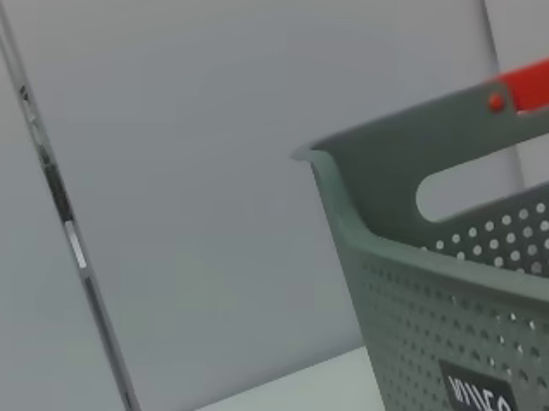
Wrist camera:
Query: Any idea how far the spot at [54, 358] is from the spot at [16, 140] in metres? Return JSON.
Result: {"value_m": 0.165}
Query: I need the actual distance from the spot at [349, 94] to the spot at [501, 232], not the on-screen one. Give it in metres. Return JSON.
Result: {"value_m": 0.258}
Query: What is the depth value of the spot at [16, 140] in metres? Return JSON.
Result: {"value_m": 0.747}
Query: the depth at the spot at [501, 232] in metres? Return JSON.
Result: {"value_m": 0.586}
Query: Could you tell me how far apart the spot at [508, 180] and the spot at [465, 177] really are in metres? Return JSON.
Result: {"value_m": 0.040}
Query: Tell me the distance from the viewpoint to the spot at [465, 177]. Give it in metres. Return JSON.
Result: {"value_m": 0.859}
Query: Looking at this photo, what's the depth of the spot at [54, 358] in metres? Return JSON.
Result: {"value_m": 0.774}
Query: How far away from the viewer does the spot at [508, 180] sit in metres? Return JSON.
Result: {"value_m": 0.874}
